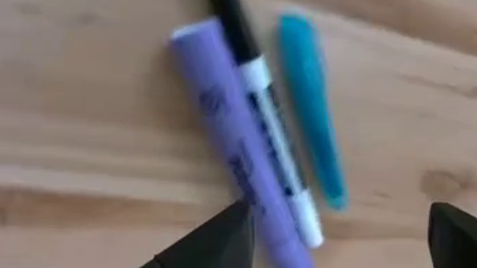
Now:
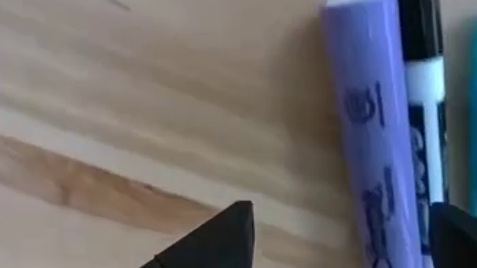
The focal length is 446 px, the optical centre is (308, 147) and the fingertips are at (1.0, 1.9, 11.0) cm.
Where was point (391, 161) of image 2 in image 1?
[242, 135]
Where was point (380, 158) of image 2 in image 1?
[234, 135]
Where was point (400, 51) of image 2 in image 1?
[231, 58]
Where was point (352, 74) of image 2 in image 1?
[201, 82]
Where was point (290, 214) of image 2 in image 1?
[182, 188]
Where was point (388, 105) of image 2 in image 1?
[231, 97]
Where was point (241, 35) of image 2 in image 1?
[113, 68]
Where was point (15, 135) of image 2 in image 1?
out of view
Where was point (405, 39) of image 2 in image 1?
[233, 49]
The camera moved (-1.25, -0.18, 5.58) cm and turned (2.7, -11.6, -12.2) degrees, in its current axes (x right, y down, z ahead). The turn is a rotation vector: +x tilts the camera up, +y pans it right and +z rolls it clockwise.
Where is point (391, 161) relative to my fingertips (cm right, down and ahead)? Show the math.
In image 1: (242, 135)
Lens distortion: small
Corrected for the turn = (242, 135) rotated by (-2.7, 11.6, 12.2) degrees = (334, 152)
Parallax in x = 334 - 391 = -57 px
Pixels from centre = 334 - 308 = 26 px
Depth = (focal length * move right - pixels from centre * move ahead) / parallax = (446 * (-1.25) - 26 * 5.58) / (-57) = (-557.5 - 145.08) / (-57) = -702.58 / (-57) = 12.3 cm
Right of the camera = (x - centre x) * depth / focal length = (391 - 308) * 12.3 / 446 = 2.3 cm
Down from the camera = (y - centre y) * depth / focal length = (161 - 147) * 12.3 / 446 = 0.4 cm
From the fingertips = (right, down, depth) - fingertips = (2.3, 0.4, 12.3) - (1.0, 1.9, 11.0) = (1.3, -1.5, 1.3) cm
Would closing now pinch that exact spot? no
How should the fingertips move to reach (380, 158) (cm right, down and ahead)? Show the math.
In image 1: (234, 135)
Lens distortion: small
Corrected for the turn = (234, 135) rotated by (-2.7, 11.6, 12.2) degrees = (326, 150)
Parallax in x = 326 - 380 = -54 px
Pixels from centre = 326 - 308 = 18 px
Depth = (focal length * move right - pixels from centre * move ahead) / parallax = (446 * (-1.25) - 18 * 5.58) / (-54) = (-557.5 - 100.44) / (-54) = -657.94 / (-54) = 12.2 cm
Right of the camera = (x - centre x) * depth / focal length = (380 - 308) * 12.2 / 446 = 2.0 cm
Down from the camera = (y - centre y) * depth / focal length = (158 - 147) * 12.2 / 446 = 0.3 cm
From the fingertips = (right, down, depth) - fingertips = (2.0, 0.3, 12.2) - (1.0, 1.9, 11.0) = (1.0, -1.6, 1.2) cm
Would closing now pinch that exact spot? no
